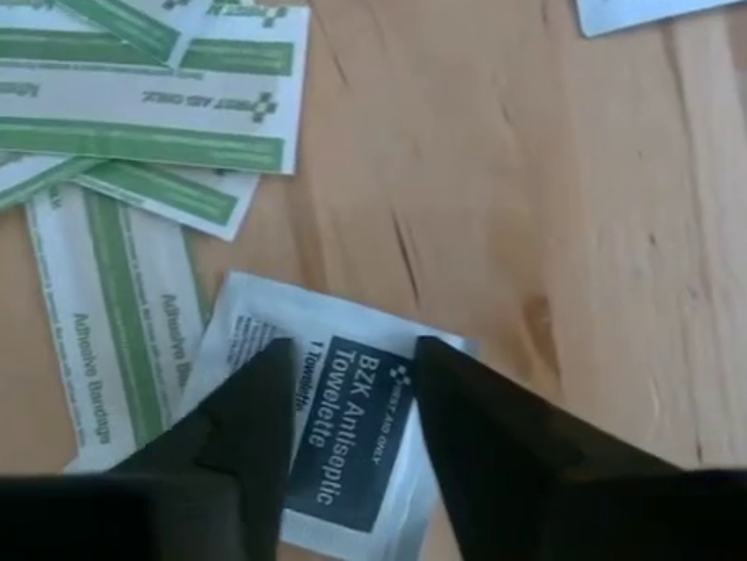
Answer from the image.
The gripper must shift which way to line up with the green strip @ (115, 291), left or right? left
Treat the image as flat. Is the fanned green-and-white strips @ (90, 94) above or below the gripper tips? above
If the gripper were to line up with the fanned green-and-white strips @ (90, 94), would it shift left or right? left
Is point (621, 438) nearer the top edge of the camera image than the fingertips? no
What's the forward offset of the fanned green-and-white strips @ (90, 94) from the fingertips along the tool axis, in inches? roughly 0.8in
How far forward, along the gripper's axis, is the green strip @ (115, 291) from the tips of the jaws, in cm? roughly 0.8cm
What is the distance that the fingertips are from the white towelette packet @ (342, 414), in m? roughly 0.012m
